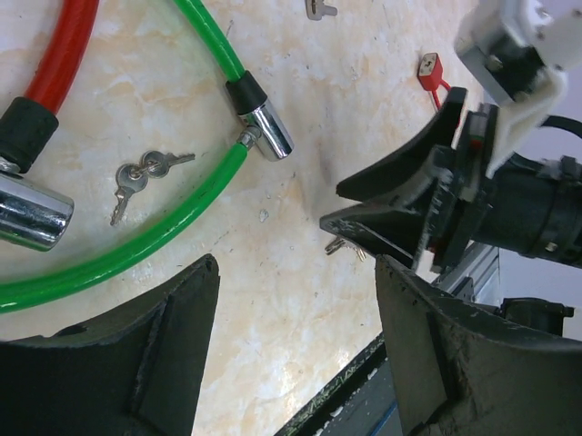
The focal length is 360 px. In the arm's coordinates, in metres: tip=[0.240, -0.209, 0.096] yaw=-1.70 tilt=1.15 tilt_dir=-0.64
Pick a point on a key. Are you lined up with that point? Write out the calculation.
Key: at (156, 163)
Where the gripper would land if lowered straight down: (191, 256)
Gap right in the image ≈ -0.027 m
Gap up in the image ≈ 0.050 m
Image right, in the arm's axes = (cos(yaw), sin(yaw)) = (cos(-1.70), sin(-1.70)) = (-0.129, -0.992)
Image up, in the arm's axes = (-sin(yaw), cos(yaw)) = (0.992, -0.129)
Move = gap right × image right + gap up × image up = -0.027 × (-0.129, -0.992) + 0.050 × (0.992, -0.129) = (0.053, 0.020) m
Target = tip + move = (0.240, -0.209) + (0.053, 0.020) = (0.293, -0.189) m
Distance to move = √(0.053² + 0.020²) = 0.057 m
Lined up (within 0.02 m)? 0.057 ≥ 0.02, so no
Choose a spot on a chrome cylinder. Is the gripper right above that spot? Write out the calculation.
Chrome cylinder: at (35, 213)
Where the gripper would land if lowered straight down: (191, 256)
Gap right in the image ≈ -0.081 m
Gap up in the image ≈ 0.021 m
Image right, in the arm's axes = (cos(yaw), sin(yaw)) = (cos(-1.70), sin(-1.70)) = (-0.129, -0.992)
Image up, in the arm's axes = (-sin(yaw), cos(yaw)) = (0.992, -0.129)
Move = gap right × image right + gap up × image up = -0.081 × (-0.129, -0.992) + 0.021 × (0.992, -0.129) = (0.031, 0.078) m
Target = tip + move = (0.240, -0.209) + (0.031, 0.078) = (0.271, -0.131) m
Distance to move = √(0.031² + 0.078²) = 0.084 m
Lined up (within 0.02 m)? 0.084 ≥ 0.02, so no
